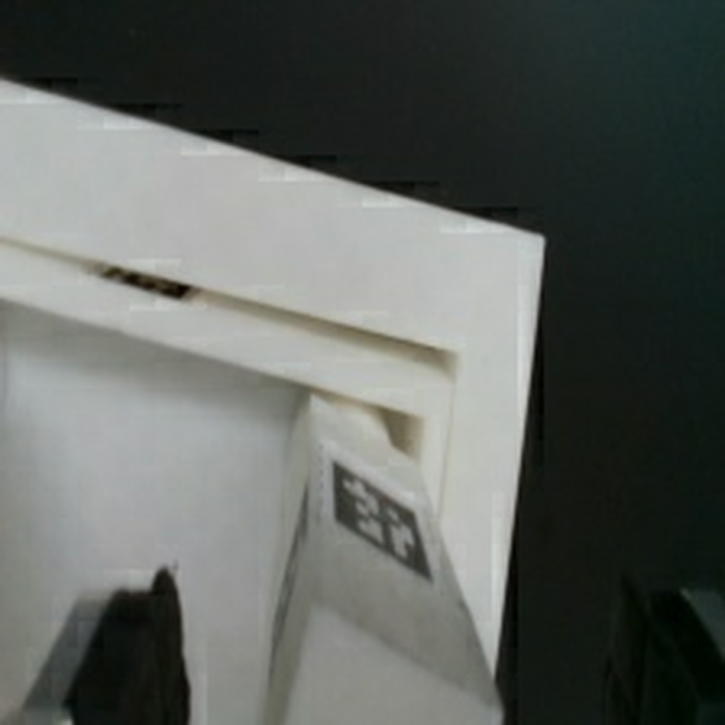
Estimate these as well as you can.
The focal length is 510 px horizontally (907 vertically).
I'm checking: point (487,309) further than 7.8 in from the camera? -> no
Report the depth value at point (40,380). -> 5.9 in
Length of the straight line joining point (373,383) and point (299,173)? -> 1.4 in
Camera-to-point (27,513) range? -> 6.0 in
